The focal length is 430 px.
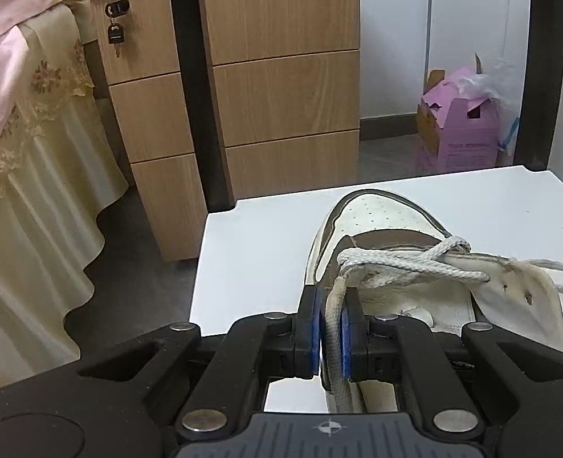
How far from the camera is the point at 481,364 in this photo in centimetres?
7.8

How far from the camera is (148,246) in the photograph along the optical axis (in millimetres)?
954

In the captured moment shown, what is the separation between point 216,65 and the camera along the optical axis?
610 mm

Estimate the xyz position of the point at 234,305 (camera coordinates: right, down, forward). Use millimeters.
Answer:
(-33, 53, 290)

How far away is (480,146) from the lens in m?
0.772

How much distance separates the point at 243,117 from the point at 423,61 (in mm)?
701

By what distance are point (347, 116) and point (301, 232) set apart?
1.361 feet

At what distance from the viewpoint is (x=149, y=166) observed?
706mm

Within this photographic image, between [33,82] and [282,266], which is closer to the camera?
[282,266]

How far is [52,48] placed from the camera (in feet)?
2.024

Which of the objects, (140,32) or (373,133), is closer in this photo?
(140,32)

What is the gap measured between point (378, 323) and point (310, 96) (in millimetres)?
608

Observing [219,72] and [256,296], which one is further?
[219,72]

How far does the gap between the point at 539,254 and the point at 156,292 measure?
73.0 cm

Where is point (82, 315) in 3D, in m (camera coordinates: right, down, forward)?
(-0.413, 0.182, 0.806)

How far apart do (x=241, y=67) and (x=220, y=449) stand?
62.8cm

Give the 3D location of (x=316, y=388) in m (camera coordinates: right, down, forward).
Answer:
(0.019, 0.093, 0.236)

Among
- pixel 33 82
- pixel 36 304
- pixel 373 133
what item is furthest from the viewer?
pixel 373 133

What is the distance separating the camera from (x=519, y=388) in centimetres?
6.4

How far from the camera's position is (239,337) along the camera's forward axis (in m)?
0.095

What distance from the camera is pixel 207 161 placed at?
35.5 centimetres

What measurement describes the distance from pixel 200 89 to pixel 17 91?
1.231 ft

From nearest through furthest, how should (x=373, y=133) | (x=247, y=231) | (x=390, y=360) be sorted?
(x=390, y=360) < (x=247, y=231) < (x=373, y=133)
